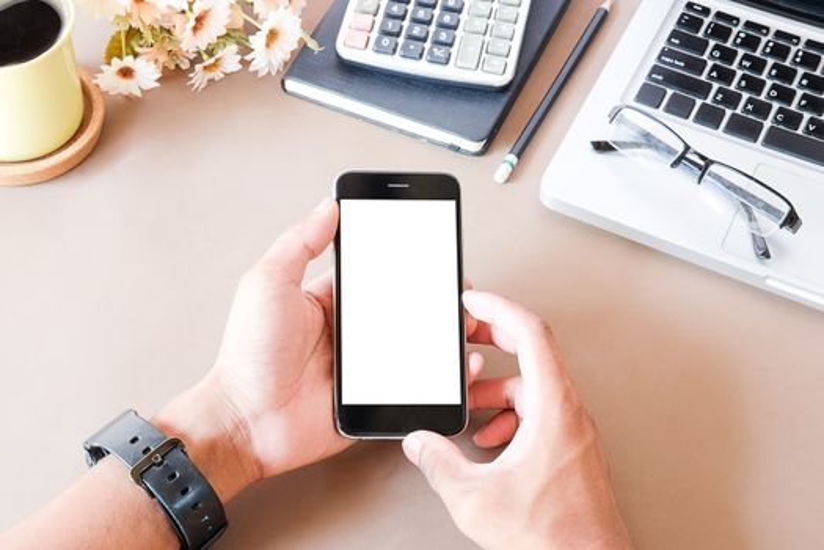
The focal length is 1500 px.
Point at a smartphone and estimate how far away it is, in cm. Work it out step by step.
Pixel: (397, 305)
Edges: (397, 173), (401, 437)
Size in pixels = √((401 − 397)² + (437 − 173)²) = 264 px
Actual size ≈ 13.3 cm
Depth = focal length × actual size ÷ size in pixels = 1500 × 13.3 ÷ 264 = 75.6 cm
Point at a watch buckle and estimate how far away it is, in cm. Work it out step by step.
Pixel: (154, 459)
Edges: (132, 478), (178, 439)
Size in pixels = √((178 − 132)² + (478 − 439)²) = 60 px
Actual size ≈ 2.9 cm
Depth = focal length × actual size ÷ size in pixels = 1500 × 2.9 ÷ 60 = 72.5 cm
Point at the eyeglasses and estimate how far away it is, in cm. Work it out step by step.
Pixel: (705, 170)
Edges: (609, 117), (798, 230)
Size in pixels = √((798 − 609)² + (230 − 117)²) = 220 px
Actual size ≈ 12.0 cm
Depth = focal length × actual size ÷ size in pixels = 1500 × 12.0 ÷ 220 = 81.8 cm
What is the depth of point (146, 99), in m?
0.86
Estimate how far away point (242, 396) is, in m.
0.75
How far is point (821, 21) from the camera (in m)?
0.87
